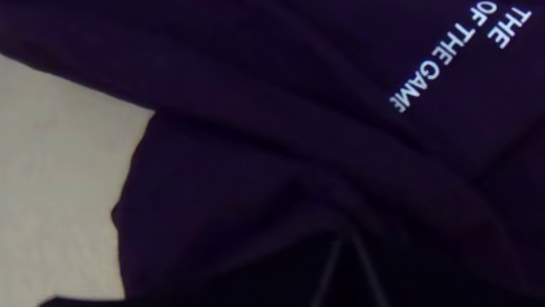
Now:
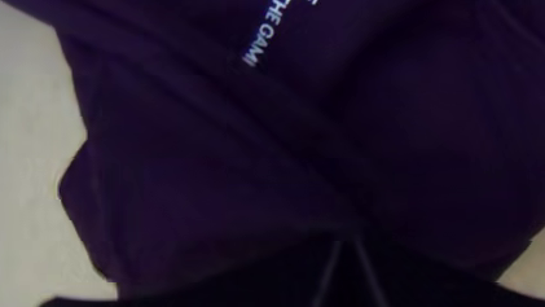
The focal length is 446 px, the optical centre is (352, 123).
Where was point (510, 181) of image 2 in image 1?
out of view
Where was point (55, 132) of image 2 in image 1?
[76, 150]
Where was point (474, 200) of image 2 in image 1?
out of view
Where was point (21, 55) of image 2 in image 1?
hidden
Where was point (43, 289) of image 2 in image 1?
out of view
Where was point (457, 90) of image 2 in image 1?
out of view
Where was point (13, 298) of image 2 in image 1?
out of view
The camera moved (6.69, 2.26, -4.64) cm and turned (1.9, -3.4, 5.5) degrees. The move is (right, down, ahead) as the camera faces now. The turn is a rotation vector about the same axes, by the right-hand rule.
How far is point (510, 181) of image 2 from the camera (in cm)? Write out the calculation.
Match in image 1: out of view, so can't triangulate
Depth by eye ≈ 17.4 cm
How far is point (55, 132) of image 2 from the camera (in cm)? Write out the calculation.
Match in image 1: (76, 150)
Lens distortion: too large to triangulate
Depth by eye ≈ 21.9 cm
